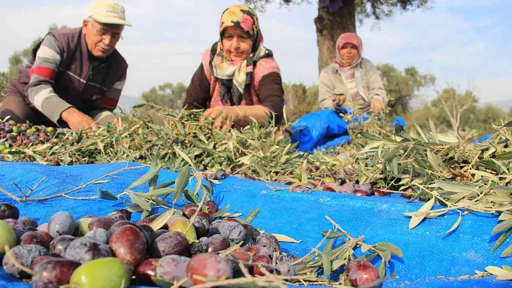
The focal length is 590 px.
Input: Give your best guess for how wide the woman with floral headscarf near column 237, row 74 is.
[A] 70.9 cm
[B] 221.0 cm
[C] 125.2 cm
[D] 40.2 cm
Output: [D]
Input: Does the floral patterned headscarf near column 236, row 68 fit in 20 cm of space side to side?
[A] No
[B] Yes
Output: [A]
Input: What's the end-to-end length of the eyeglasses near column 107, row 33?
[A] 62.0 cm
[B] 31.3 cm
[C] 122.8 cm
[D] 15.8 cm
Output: [D]
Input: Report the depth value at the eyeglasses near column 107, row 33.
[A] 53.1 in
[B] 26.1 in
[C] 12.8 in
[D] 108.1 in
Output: [D]
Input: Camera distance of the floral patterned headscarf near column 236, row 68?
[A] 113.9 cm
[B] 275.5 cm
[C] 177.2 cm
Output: [B]
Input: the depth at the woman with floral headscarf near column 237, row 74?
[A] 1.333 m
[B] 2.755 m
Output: [B]
